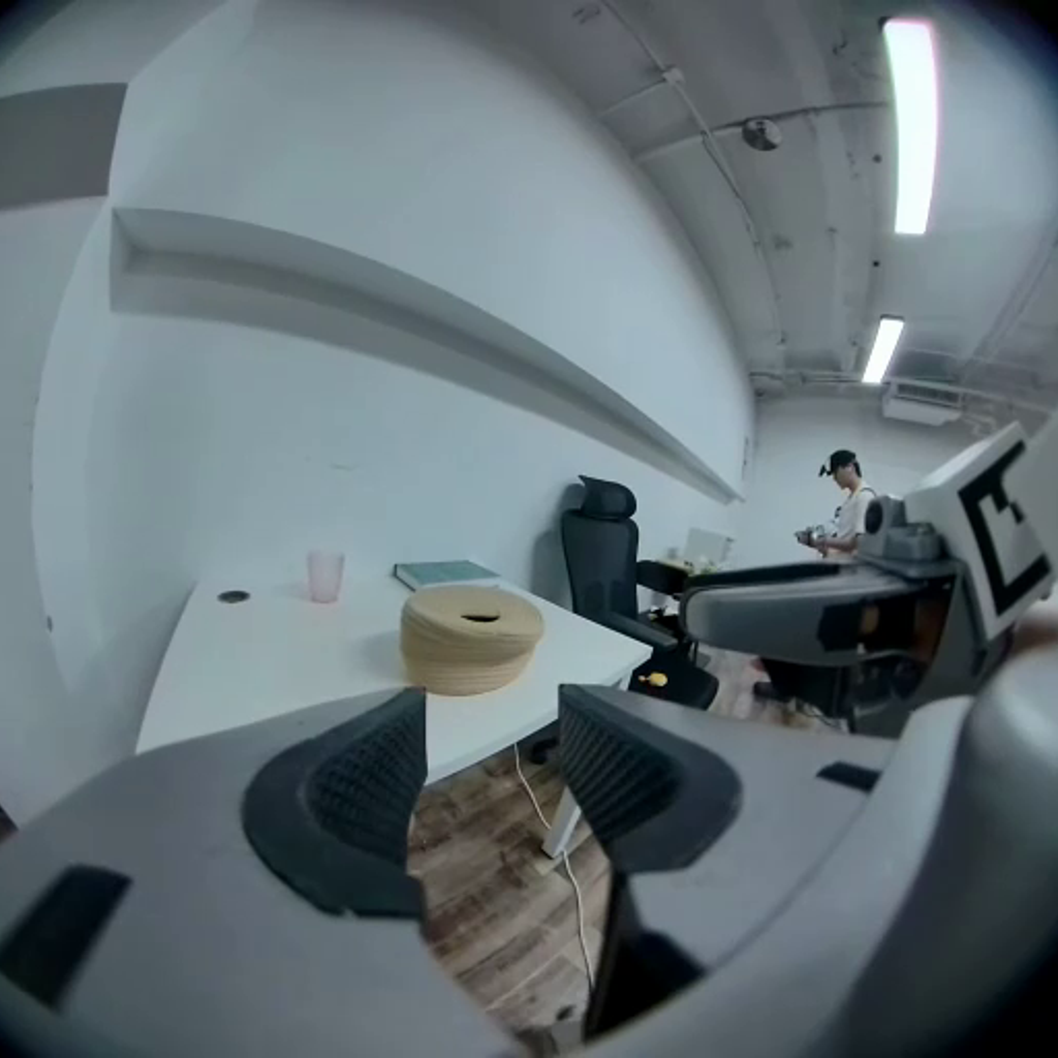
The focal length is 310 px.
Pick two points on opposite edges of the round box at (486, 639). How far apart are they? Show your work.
Physical span ≈ 19.7 cm
Edge pixels: (399, 639), (540, 639)
Span in pixels = 540 - 399 = 141 px
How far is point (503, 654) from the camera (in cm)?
40.1
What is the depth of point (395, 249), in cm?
52.5
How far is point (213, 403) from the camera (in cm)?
50.4
